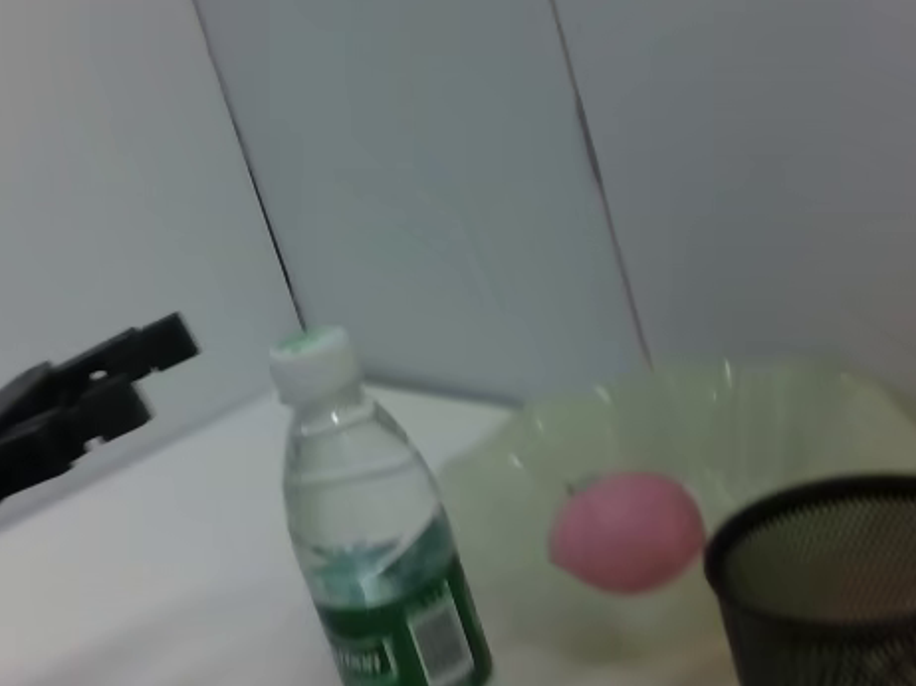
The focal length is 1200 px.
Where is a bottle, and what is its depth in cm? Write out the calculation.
Pixel: (383, 597)
Opposite edges: (304, 577), (450, 526)
Size in pixels = sqrt((450 - 304)^2 + (577 - 526)^2) = 155 px
Actual size: about 5.8 cm
Distance from the camera = focal length * actual size / size in pixels = 1200 * 5.8 / 155 = 44.9 cm
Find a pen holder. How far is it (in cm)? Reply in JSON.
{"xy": [849, 597], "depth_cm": 38.2}
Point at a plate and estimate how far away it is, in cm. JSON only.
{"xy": [730, 407], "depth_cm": 60.3}
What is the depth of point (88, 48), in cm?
88.8
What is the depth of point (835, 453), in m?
0.55
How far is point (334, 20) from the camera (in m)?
0.79
